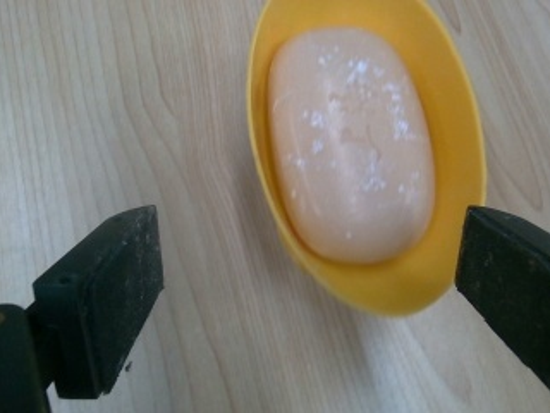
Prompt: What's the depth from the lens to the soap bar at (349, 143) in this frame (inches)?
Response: about 5.0 in

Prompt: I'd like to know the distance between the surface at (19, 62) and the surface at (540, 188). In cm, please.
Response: about 26.1 cm

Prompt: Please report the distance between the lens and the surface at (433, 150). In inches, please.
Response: about 5.5 in

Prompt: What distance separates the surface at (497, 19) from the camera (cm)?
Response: about 18.9 cm

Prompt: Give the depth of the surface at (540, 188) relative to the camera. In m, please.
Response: about 0.170 m

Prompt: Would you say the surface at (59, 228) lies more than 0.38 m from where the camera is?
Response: no

